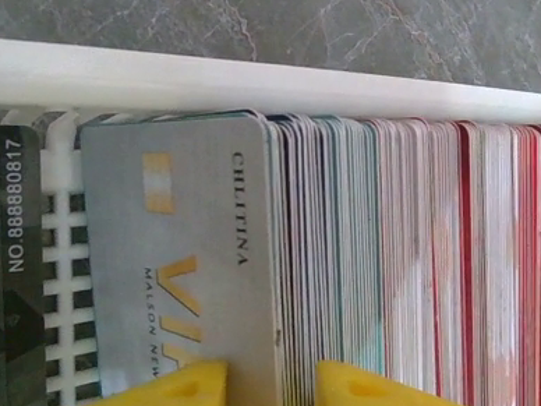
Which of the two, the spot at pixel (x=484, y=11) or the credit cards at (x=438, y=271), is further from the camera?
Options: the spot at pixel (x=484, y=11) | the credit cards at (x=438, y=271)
the spot at pixel (x=484, y=11)
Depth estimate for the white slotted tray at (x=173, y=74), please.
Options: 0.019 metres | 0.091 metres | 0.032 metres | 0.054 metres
0.091 metres
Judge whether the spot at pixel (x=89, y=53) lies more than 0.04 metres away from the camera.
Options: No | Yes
Yes
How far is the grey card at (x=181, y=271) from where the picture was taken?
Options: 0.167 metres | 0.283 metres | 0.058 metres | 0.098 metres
0.098 metres
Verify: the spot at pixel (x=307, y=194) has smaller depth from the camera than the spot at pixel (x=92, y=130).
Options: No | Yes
Yes
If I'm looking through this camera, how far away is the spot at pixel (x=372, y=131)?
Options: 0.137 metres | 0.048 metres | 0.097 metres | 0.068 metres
0.097 metres
